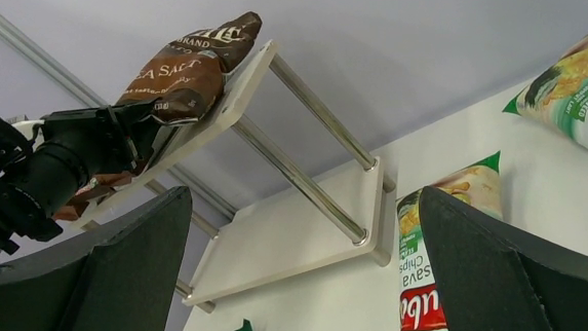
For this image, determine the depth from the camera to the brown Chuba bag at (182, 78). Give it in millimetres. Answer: 506 mm.
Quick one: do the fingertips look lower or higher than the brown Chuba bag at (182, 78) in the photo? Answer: Lower.
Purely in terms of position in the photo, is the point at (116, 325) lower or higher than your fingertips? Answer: Lower.
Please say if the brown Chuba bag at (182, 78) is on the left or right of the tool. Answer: Left.
